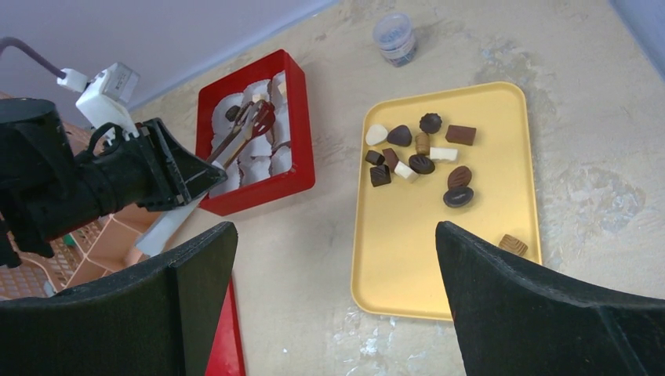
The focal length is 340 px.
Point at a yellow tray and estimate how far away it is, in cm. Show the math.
Pixel: (395, 273)
Edge pixels: (357, 212), (534, 194)
Span in pixels = sqrt((534 - 357)^2 + (212 - 194)^2) = 178 px
Actual span ≈ 22.3 cm
Distance from the camera = focal length * actual span / span in pixels = 340 * 22.3 / 178 = 42.6 cm
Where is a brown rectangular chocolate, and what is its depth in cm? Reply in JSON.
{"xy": [460, 135], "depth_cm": 44.3}
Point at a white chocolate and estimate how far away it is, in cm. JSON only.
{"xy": [405, 172], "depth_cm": 44.9}
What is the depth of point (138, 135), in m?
0.35
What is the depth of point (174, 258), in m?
0.10
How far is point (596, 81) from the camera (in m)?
0.41
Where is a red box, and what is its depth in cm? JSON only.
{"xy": [292, 182], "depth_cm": 51.0}
